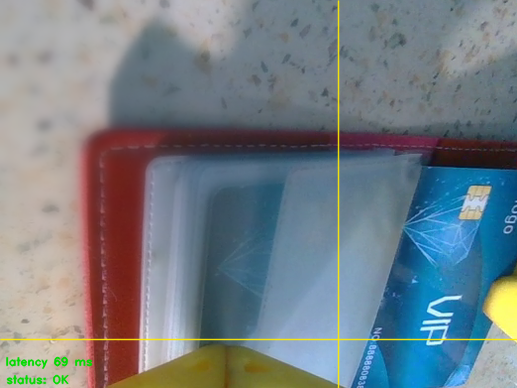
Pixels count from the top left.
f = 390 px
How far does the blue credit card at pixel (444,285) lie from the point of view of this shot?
Depth: 127 mm.

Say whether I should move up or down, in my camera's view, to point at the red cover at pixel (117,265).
Head up to aim at the red cover at pixel (117,265).

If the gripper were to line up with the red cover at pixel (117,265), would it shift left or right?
My answer: left.

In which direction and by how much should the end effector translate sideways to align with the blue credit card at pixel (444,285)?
Estimate: 72 mm to the right.

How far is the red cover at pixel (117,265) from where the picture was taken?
About 82 mm from the camera.

